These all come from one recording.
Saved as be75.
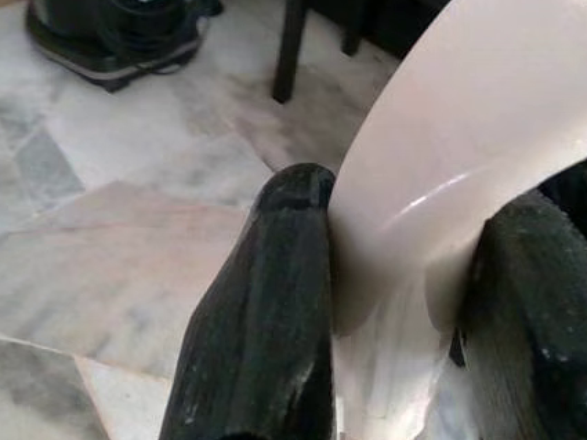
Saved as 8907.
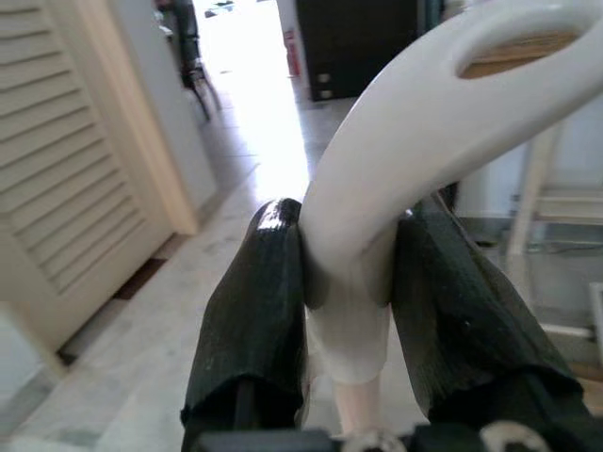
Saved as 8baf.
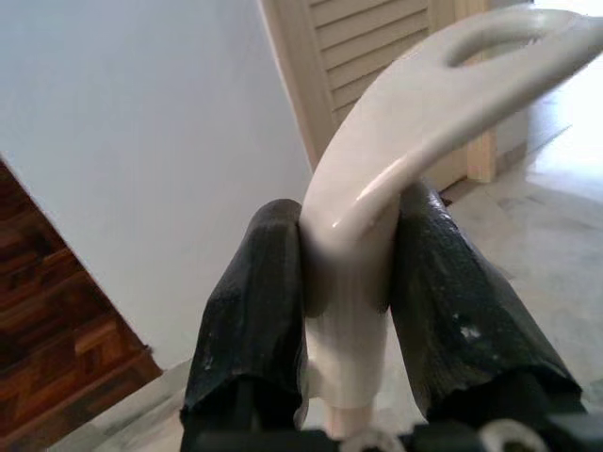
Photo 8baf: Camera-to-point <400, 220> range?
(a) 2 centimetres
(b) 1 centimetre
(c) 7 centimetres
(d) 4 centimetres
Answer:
c
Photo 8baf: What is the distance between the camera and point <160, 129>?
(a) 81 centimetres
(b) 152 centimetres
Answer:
a
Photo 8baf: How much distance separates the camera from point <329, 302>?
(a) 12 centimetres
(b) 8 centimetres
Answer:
b
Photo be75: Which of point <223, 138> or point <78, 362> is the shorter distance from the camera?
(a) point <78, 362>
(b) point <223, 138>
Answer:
a
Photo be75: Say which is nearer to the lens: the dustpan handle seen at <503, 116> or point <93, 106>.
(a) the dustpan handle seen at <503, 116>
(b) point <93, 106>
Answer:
a
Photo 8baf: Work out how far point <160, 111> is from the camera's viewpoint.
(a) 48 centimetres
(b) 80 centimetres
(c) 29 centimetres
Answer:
b
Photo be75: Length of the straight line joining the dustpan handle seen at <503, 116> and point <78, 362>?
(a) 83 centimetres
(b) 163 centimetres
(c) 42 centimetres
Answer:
a
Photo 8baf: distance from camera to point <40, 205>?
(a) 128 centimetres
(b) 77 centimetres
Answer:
b
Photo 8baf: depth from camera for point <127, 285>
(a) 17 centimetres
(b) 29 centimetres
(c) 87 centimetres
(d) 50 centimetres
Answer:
c
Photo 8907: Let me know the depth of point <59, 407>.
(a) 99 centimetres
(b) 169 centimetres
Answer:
a
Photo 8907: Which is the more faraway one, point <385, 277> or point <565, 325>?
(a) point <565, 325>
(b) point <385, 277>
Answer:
a
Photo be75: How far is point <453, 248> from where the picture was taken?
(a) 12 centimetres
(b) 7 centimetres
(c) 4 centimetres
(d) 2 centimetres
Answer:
b
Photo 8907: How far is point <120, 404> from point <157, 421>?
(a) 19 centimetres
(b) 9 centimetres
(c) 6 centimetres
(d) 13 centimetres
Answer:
d
